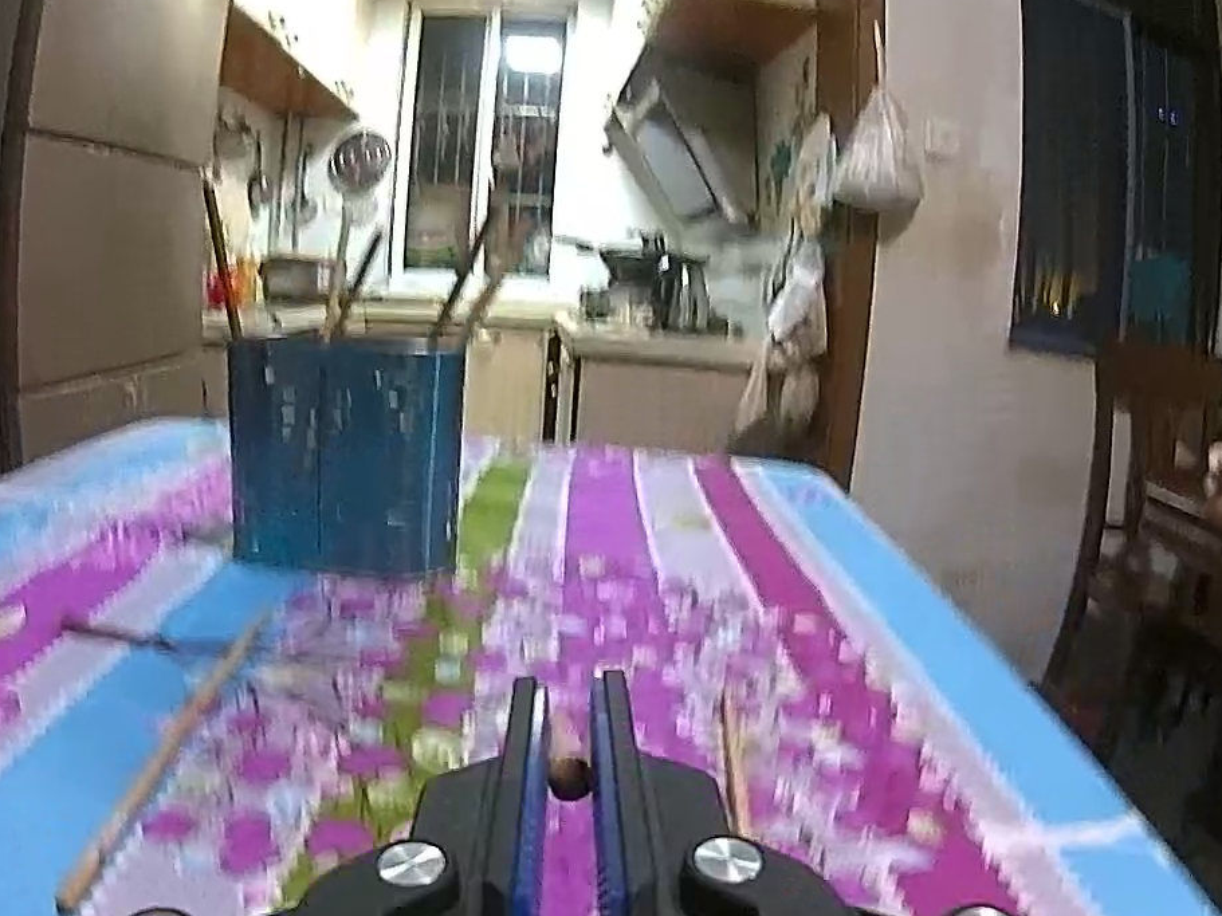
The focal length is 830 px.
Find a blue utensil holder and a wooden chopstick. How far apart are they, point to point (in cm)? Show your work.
Blue utensil holder: at (346, 433), depth ≈ 45.9 cm
Wooden chopstick: at (197, 706), depth ≈ 32.2 cm
Gap in the image plane ≈ 13.2 cm
Depth gap = 45.9 − 32.2 = 13.7 cm
Total distance = √(gap in the image plane² + depth gap²) = √(13.2² + 13.7²) = 19.0 cm
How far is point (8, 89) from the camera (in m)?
0.80
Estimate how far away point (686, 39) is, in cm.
206.5
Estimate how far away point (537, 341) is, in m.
3.22
